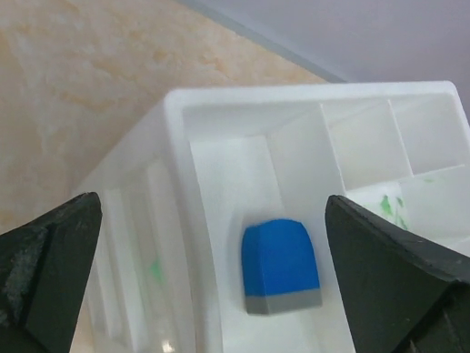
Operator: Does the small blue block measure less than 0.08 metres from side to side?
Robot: yes
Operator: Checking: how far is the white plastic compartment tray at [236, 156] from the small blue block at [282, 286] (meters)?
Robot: 0.082 metres
